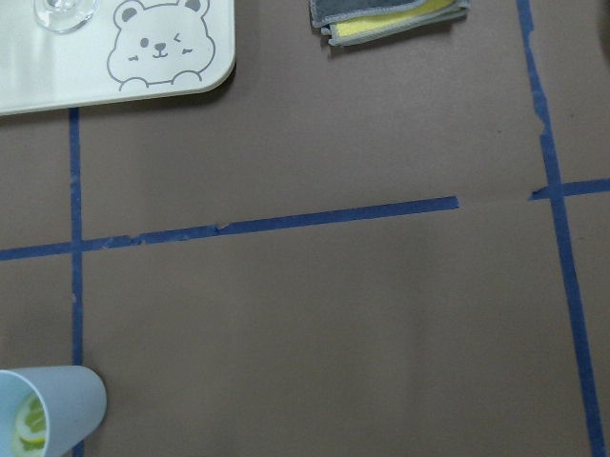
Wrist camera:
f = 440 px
Taking 0.7 m as the threshold, is the spot at column 469, row 194 beyond it from the camera? -> no
Is it more than 0.7 m from the camera to the spot at column 548, row 173? -> no
Quick one: depth of the spot at column 471, row 16? (Unit: metres) -> about 0.362 m
Identify the one closer to the camera: the spot at column 144, row 89 or the spot at column 435, row 347. -> the spot at column 435, row 347
Measure how far the spot at column 144, row 89 and the spot at column 227, row 29 are from each other. (Unit: metres) -> about 0.091 m
If I'm looking through this camera, how far away is the spot at column 338, row 65? (Unit: metres) -> about 0.372 m
Estimate the distance that separates the spot at column 469, row 194 and the spot at column 471, row 16. (Unit: metres) -> about 0.150 m
Estimate the camera's range to the spot at column 227, row 29. (Unit: metres) -> about 0.387 m
